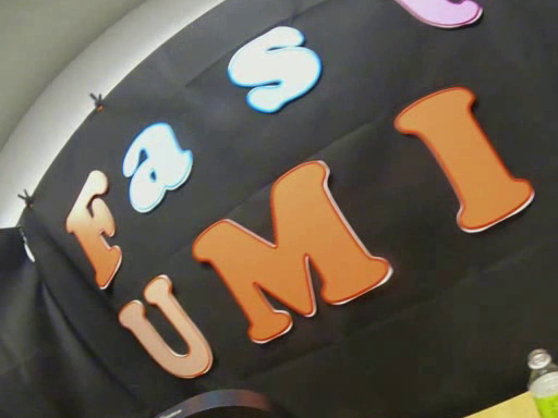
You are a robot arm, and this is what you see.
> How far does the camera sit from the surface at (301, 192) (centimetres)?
67.6 cm
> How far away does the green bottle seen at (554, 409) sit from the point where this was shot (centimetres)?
25.8 cm
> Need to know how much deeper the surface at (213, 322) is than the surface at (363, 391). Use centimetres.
14.7 cm
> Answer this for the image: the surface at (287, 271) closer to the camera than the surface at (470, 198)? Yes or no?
no
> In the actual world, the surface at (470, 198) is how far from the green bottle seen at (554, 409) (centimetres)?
41.7 cm
